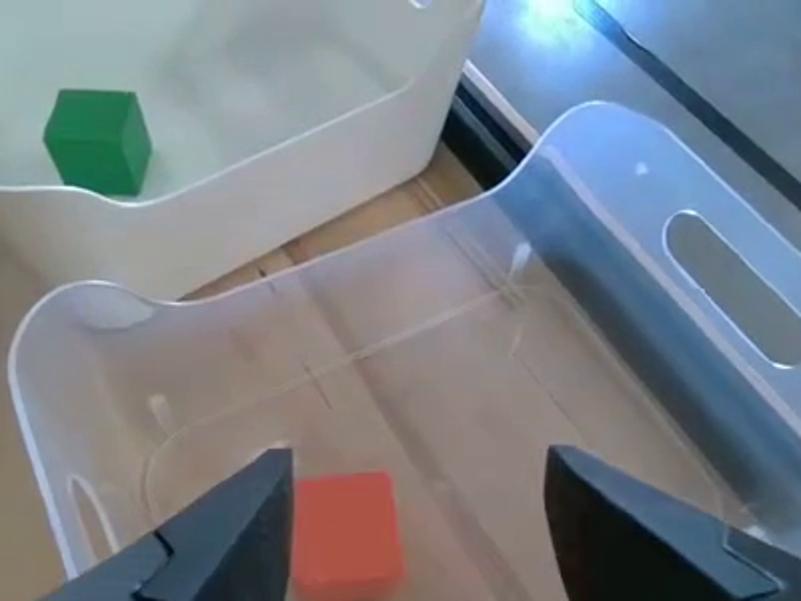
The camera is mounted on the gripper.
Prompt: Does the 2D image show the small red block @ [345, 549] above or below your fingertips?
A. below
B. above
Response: A

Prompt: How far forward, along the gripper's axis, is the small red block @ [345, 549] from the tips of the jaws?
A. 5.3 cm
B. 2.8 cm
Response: A

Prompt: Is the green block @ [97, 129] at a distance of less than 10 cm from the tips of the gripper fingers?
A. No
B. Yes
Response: A

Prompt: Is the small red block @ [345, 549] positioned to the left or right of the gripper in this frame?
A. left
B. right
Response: A

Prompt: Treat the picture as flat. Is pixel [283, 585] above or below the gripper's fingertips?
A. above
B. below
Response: B

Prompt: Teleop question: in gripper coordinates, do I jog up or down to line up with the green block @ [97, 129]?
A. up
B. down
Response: A

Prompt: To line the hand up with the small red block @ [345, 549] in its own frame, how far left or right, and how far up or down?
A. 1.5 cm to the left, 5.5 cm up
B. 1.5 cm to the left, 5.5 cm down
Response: B

